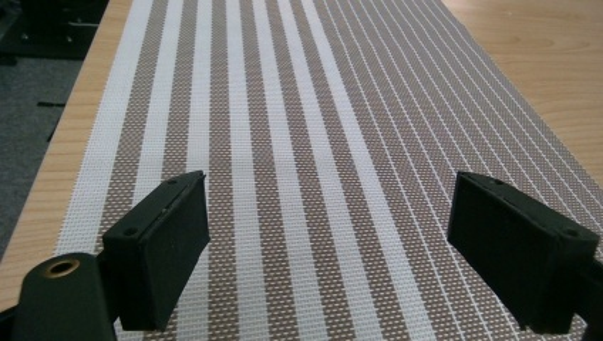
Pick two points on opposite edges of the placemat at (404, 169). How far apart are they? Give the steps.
Physical span ≈ 30.2 cm
Opposite edges: (81, 169), (582, 169)
Span in pixels = 582 − 81 = 501 px
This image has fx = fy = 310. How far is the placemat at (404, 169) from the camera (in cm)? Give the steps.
Distance from the camera = focal length × physical span ÷ span in pixels = 310 × 30.2 ÷ 501 = 18.7 cm
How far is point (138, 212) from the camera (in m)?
0.072
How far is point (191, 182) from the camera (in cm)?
8.8
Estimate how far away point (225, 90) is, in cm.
19.6
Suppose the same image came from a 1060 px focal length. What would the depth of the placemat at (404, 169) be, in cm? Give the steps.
Distance from the camera = focal length × physical span ÷ span in pixels = 1060 × 30.2 ÷ 501 = 63.9 cm
